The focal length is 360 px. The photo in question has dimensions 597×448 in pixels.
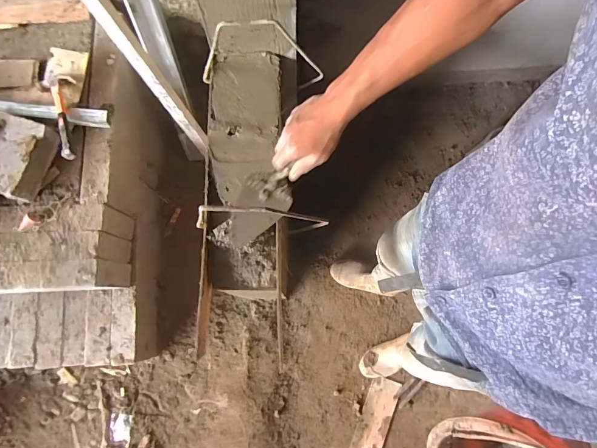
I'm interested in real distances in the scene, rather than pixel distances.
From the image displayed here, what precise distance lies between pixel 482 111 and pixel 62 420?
196.9 centimetres

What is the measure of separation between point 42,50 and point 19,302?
74.5 cm

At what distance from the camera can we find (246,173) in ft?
2.277

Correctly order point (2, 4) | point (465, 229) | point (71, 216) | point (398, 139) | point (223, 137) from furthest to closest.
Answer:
point (398, 139) → point (2, 4) → point (71, 216) → point (223, 137) → point (465, 229)

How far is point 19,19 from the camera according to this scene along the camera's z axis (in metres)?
1.077

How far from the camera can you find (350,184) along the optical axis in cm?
144.0

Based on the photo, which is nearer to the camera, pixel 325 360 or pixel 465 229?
pixel 465 229

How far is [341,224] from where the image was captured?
136.7cm

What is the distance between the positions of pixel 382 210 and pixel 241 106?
0.825 m

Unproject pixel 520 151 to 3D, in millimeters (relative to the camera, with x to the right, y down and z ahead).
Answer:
(172, -56, 273)

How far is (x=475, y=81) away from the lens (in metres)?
1.491

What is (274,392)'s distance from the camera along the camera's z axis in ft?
3.999

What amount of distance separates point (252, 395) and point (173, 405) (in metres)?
0.273

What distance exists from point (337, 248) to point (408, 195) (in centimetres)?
35.5

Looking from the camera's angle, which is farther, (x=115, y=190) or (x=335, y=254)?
(x=335, y=254)

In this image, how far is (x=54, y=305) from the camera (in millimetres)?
1123

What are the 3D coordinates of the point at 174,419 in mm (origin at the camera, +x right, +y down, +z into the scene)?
(-413, 658, 1211)

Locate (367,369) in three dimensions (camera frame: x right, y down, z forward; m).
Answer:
(0.239, 0.504, 1.226)

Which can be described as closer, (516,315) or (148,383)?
(516,315)

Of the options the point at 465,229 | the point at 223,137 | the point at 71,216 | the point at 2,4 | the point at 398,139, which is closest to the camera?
the point at 465,229

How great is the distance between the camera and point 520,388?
36.4cm

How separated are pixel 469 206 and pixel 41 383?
1481mm

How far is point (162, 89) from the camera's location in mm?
999
